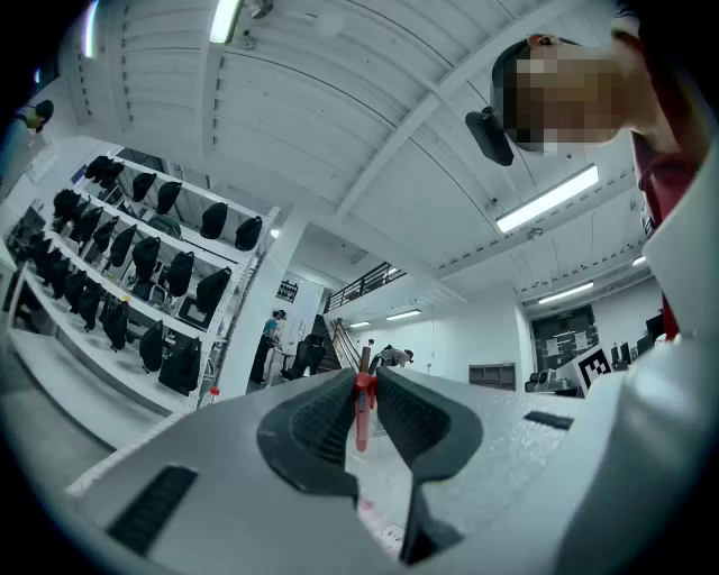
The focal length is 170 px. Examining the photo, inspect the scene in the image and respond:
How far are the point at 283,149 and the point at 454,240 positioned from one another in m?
2.487

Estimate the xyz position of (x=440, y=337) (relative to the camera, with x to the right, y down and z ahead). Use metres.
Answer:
(1.872, 1.187, 3.678)

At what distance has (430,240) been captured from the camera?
7.810 feet

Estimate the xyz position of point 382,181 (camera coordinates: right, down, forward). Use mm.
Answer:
(240, -1176, 1704)

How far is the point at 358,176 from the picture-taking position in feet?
5.392

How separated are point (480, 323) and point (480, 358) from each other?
0.710 metres

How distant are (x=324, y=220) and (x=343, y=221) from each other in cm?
24.5

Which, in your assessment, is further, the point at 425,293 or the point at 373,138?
the point at 425,293

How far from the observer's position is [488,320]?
293.8cm

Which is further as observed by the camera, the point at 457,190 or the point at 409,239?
the point at 409,239

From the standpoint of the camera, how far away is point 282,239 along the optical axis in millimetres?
1589

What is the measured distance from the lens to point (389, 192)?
1820 millimetres

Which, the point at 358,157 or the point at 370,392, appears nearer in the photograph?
the point at 370,392

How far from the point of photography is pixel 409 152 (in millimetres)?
1360

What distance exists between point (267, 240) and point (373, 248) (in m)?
1.424

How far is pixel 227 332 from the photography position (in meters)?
1.185

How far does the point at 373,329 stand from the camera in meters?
5.678
